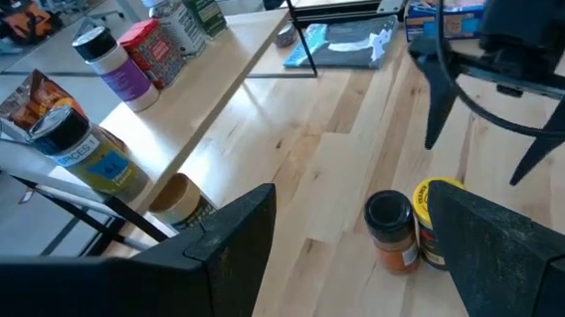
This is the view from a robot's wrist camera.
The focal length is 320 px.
1. How far forward until the jaws are level with the black lid @ (388, 206)?
(1) 8cm (2) 63cm (3) 32cm (4) 16cm
4
2. In the image from the wrist camera, what shift lines the gripper up on the black lid @ (388, 206)?
(1) 5cm to the left and 10cm down (2) 5cm to the left and 10cm up (3) 5cm to the right and 10cm down (4) 5cm to the right and 10cm up
3
3. Left or right: which way must the jaws travel to line up with the dark lid @ (61, 128)?
(1) left (2) right
1
4. Determine the axial distance between the fingertips and the dark lid @ (61, 128).
(1) 25cm (2) 16cm (3) 38cm (4) 10cm
2
